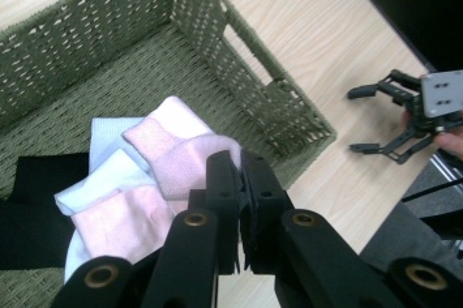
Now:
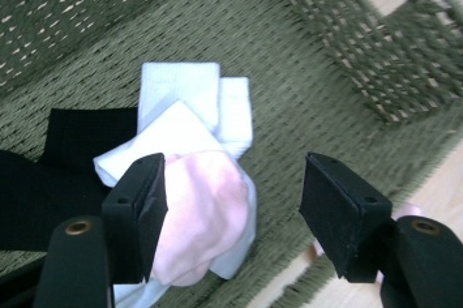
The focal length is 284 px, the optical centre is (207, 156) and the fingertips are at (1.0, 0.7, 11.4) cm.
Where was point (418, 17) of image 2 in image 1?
[280, 92]
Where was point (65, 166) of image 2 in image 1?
[31, 202]
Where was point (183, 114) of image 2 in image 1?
[123, 158]
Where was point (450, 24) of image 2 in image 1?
[297, 98]
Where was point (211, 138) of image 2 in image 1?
[145, 176]
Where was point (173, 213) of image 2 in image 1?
[115, 233]
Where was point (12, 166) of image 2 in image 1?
out of view
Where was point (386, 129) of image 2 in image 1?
[281, 160]
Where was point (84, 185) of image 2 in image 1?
[46, 216]
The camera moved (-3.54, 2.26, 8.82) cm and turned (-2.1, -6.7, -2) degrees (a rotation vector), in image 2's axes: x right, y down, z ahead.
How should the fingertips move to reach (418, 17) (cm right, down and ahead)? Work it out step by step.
Same point in image 1: (280, 92)
Lens distortion: small
With the camera's turn undone = (280, 92) rotated by (2.1, 6.7, 2) degrees = (320, 82)
Shift in x = 320 - 418 = -98 px
Pixels from centre = 320 - 207 = 113 px
Depth = (focal length * move right - pixels from centre * move ahead) / shift = (284 * (-3.54) - 113 * 8.82) / (-98) = (-1005.36 - 996.66) / (-98) = -2002.02 / (-98) = 20.4 cm
Right of the camera ≈ 15.3 cm
Down from the camera ≈ -10.2 cm
From the fingertips = (right, down, depth) - fingertips = (15.3, -10.2, 20.4) - (1.0, 0.7, 11.4) = (14.3, -10.9, 9.0) cm
Between the fingers? no
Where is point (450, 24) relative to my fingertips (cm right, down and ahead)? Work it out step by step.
Same point in image 1: (297, 98)
Lens distortion: small
With the camera's turn undone = (297, 98) rotated by (2.1, 6.7, 2) degrees = (338, 88)
Shift in x = 338 - 450 = -112 px
Pixels from centre = 338 - 207 = 131 px
Depth = (focal length * move right - pixels from centre * move ahead) / shift = (284 * (-3.54) - 131 * 8.82) / (-112) = (-1005.36 - 1155.42) / (-112) = -2160.78 / (-112) = 19.3 cm
Right of the camera = (x - centre x) * depth / focal length = (450 - 207) * 19.3 / 284 = 16.5 cm
Down from the camera = (y - centre y) * depth / focal length = (24 - 156) * 19.3 / 284 = -9.0 cm
From the fingertips = (right, down, depth) - fingertips = (16.5, -9.0, 19.3) - (1.0, 0.7, 11.4) = (15.5, -9.7, 7.9) cm
Between the fingers? no
